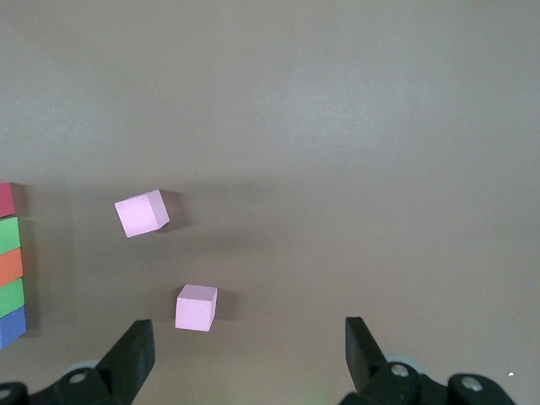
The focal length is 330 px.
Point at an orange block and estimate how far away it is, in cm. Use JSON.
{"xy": [10, 261], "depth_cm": 60.7}
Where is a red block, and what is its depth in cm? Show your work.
Pixel: (6, 191)
Edge pixels: (7, 183), (7, 215)
Apparent size = 215 - 183 = 32 px
Physical size ≈ 6.0 cm
Distance = focal length × physical size / apparent size = 330 × 6.0 / 32 = 61.9 cm
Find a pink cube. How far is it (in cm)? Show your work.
Pixel: (196, 301)
Edge pixels: (193, 329), (198, 285)
Apparent size = √((198 - 193)² + (329 - 285)²) = 44 px
Physical size ≈ 7.8 cm
Distance = focal length × physical size / apparent size = 330 × 7.8 / 44 = 58.5 cm
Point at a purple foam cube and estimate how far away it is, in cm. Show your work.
Pixel: (143, 214)
Edge pixels: (121, 221), (164, 206)
Apparent size = √((164 - 121)² + (221 - 206)²) = 46 px
Physical size ≈ 7.7 cm
Distance = focal length × physical size / apparent size = 330 × 7.7 / 46 = 55.2 cm
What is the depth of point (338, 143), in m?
0.578
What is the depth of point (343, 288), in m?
0.631
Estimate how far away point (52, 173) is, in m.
0.603
